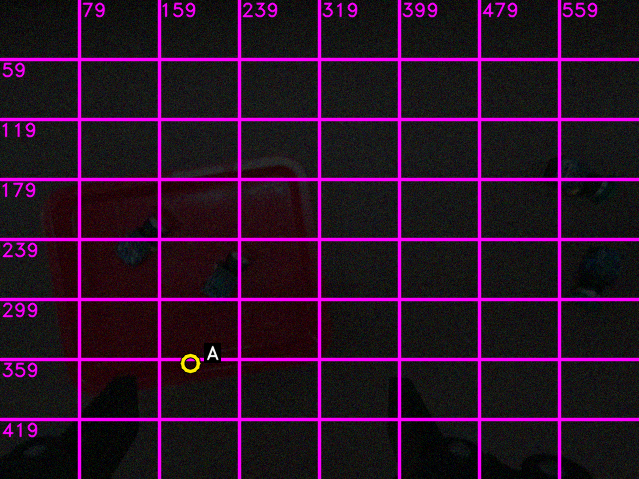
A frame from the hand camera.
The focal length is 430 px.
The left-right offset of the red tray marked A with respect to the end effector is 0.12 m to the left.
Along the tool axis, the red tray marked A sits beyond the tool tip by 0.37 m.
